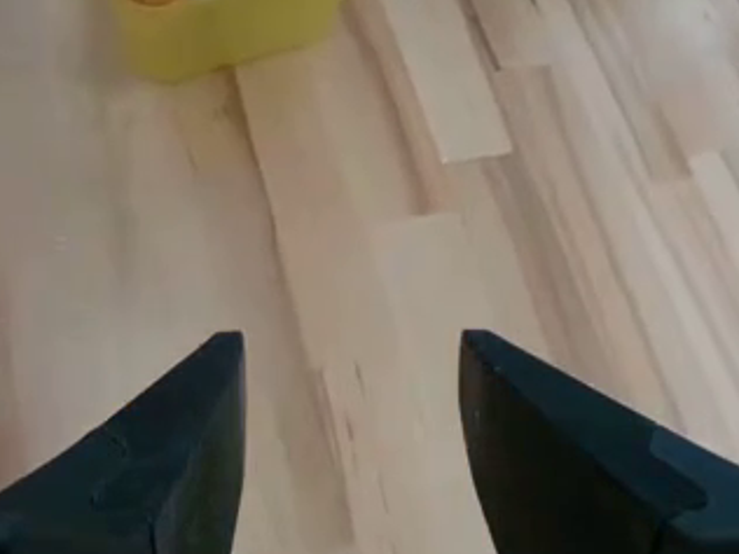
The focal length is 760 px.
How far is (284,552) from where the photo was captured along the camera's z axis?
30.7 centimetres

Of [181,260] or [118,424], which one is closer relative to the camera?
[118,424]

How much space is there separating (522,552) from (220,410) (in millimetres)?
37

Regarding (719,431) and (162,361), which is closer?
(162,361)

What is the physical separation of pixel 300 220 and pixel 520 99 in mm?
145

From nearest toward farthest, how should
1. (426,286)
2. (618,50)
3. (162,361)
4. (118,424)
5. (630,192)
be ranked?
1. (118,424)
2. (162,361)
3. (426,286)
4. (630,192)
5. (618,50)

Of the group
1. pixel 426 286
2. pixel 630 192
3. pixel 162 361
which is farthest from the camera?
pixel 630 192

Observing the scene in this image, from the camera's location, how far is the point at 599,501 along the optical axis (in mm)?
71

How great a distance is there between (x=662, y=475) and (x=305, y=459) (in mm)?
266

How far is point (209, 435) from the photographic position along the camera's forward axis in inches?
3.05

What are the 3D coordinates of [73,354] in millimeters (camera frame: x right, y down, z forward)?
(-127, 33, 315)

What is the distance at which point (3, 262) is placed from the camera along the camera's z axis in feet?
1.057

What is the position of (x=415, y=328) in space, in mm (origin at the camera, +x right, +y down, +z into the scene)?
(20, 23, 355)

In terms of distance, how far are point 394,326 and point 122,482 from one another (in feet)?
0.958

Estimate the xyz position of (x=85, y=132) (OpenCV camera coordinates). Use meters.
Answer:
(-0.138, -0.070, 0.353)

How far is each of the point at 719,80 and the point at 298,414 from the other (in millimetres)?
315

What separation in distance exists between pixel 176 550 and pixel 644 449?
1.70 inches

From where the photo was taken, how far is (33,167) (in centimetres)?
34.1

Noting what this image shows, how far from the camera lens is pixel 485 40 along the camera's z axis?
1.400 feet

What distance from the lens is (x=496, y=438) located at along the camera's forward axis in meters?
0.094

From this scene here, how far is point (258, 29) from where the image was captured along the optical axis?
36.0 centimetres

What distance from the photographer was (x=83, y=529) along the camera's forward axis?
55 millimetres

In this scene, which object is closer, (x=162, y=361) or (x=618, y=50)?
(x=162, y=361)
